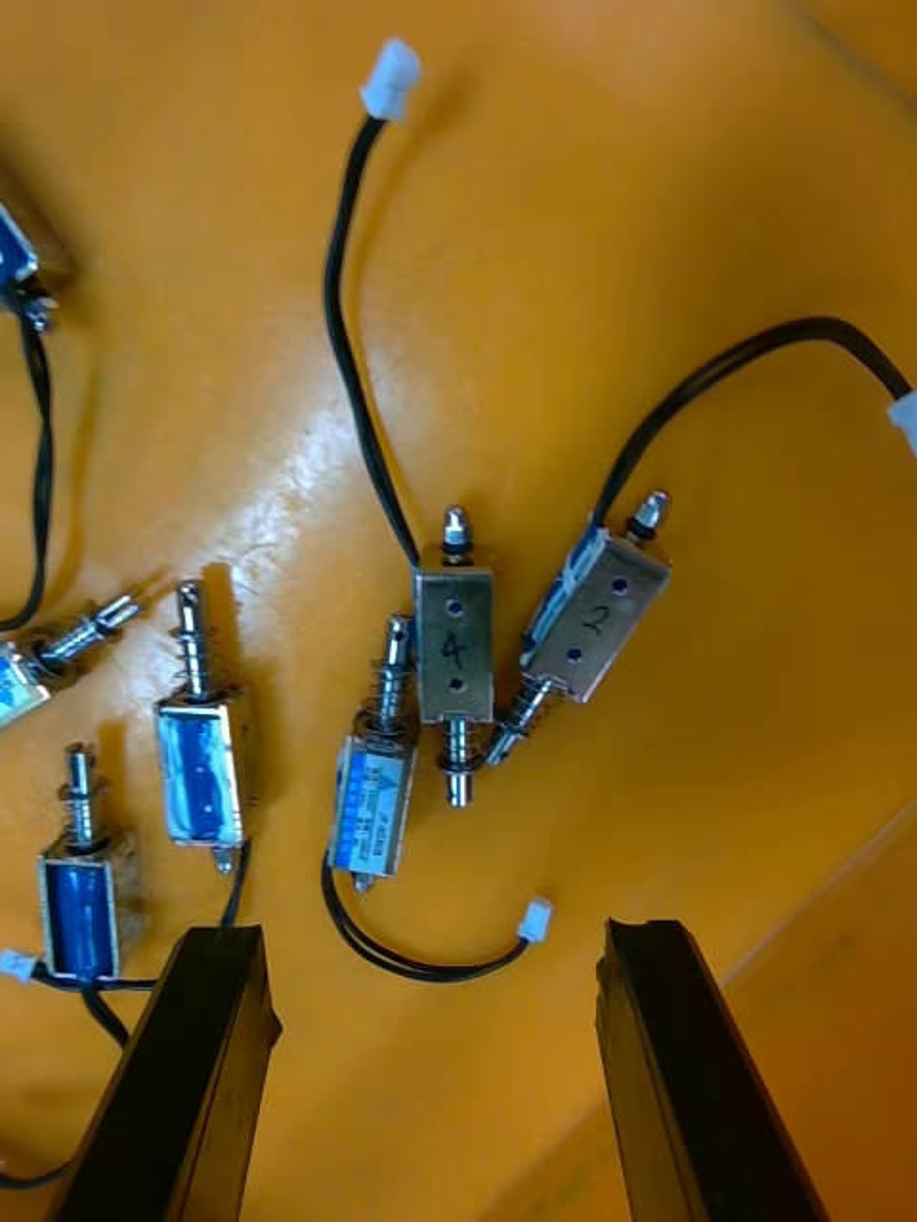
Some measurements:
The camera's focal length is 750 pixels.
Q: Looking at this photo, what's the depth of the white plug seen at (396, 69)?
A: approximately 118mm
